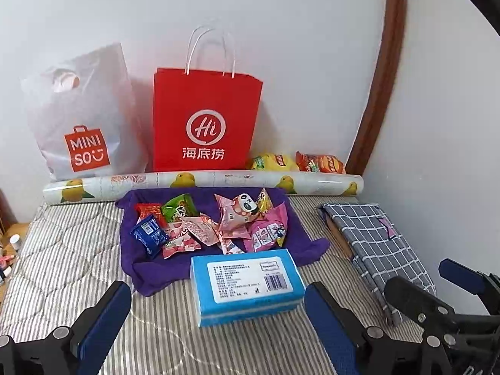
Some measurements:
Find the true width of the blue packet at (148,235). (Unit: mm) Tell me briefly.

The blue packet at (148,235) measures 59 millimeters across.

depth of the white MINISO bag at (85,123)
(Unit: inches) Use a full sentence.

The white MINISO bag at (85,123) appears at a camera distance of 15 inches.

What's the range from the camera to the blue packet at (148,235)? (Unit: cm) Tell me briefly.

The blue packet at (148,235) sits 38 centimeters from the camera.

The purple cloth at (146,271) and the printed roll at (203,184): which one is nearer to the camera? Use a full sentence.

The purple cloth at (146,271) and the printed roll at (203,184) differ in depth, and the closer of them is the purple cloth.

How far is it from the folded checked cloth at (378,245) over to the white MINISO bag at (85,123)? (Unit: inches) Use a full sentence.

Going straight from the folded checked cloth at (378,245) to the white MINISO bag at (85,123) covers 27 inches.

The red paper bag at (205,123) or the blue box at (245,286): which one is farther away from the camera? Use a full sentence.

Of the red paper bag at (205,123) and the blue box at (245,286), the more remote from the camera is the red paper bag.

